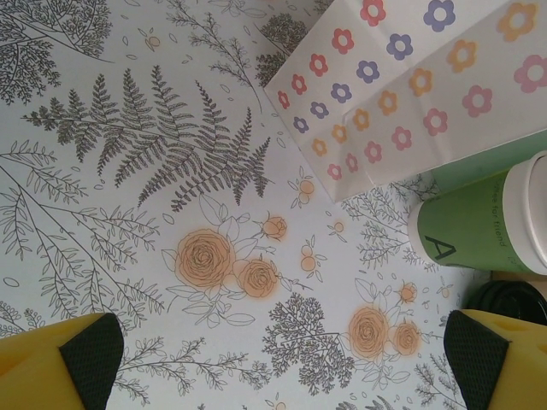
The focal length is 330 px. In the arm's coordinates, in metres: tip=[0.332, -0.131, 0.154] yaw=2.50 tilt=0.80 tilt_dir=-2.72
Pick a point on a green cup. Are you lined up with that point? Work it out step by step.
Green cup: at (479, 226)
Where the gripper would land if it went straight down: (185, 302)
Offset right in the picture ≈ 0.192 m
Offset up in the picture ≈ 0.049 m
Picture right, in the arm's axes = (cos(yaw), sin(yaw)) = (cos(2.50), sin(2.50)) = (-0.801, 0.598)
Picture up, in the arm's axes = (-sin(yaw), cos(yaw)) = (-0.598, -0.801)
Move = offset right * picture right + offset up * picture up = 0.192 * (-0.801, 0.598) + 0.049 * (-0.598, -0.801) = (-0.183, 0.076) m
Target = tip + move = (0.332, -0.131) + (-0.183, 0.076) = (0.149, -0.055) m
Length of the move = sqrt((-0.183)^2 + 0.076^2) = 0.198 m
Lined up (within 0.02 m)? 0.198 >= 0.02, so no
